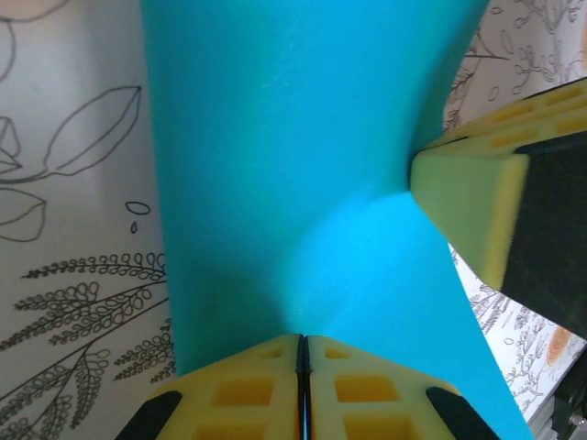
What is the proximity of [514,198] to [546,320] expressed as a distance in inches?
7.87

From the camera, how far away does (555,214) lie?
0.073 metres

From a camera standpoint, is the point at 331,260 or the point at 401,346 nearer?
the point at 331,260

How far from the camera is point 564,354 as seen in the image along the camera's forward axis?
0.894 feet

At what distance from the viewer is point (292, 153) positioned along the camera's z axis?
7.9 centimetres

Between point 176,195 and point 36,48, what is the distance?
31mm

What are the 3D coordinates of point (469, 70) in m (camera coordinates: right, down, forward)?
(0.056, -0.049, 0.116)

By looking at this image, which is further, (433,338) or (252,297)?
(433,338)

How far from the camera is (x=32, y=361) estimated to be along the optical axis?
0.213 feet

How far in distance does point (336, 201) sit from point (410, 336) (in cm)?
6.5

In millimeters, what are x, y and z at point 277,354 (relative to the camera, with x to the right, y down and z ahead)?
(-4, 29, 78)

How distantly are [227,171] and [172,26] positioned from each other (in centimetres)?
2.7

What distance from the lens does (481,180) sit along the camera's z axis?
0.264 feet

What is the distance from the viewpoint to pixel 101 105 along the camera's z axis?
6.1 centimetres

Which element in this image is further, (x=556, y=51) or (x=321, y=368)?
(x=556, y=51)

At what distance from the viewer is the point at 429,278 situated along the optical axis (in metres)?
0.124

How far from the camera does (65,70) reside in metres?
0.057

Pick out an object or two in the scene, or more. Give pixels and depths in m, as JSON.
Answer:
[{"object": "sheet", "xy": [303, 184], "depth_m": 0.083}]
